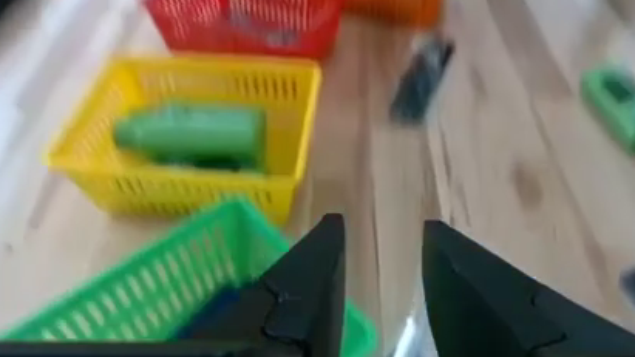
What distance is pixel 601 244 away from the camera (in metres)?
0.352

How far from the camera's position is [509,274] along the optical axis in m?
0.076

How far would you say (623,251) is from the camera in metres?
0.347

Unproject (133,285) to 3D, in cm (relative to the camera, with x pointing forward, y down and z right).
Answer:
(29.0, 6.0, -10.4)

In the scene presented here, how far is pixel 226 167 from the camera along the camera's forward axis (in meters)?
0.395

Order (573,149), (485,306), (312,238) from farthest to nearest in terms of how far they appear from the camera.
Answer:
(573,149), (312,238), (485,306)

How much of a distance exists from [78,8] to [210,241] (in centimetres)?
47.4

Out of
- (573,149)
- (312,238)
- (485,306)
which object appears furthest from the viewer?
(573,149)

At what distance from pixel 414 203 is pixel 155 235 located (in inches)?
7.80

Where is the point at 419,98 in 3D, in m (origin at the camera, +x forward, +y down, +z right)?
(0.485, -0.079, 0.100)

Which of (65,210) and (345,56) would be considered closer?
(65,210)

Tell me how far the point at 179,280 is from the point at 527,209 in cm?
26.0

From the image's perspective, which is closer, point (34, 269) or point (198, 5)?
point (34, 269)

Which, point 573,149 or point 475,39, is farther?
point 475,39

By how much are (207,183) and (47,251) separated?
13.9 cm

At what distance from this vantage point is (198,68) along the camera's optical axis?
0.434m

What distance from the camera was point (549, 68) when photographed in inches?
20.32

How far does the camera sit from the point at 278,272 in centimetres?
7.9

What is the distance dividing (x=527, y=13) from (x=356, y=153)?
0.335 meters

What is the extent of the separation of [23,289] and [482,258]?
35.9 cm

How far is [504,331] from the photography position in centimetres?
6.4

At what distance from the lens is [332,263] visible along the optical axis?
0.082 meters

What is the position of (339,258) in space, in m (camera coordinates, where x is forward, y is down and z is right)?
(0.086, 0.014, 0.004)
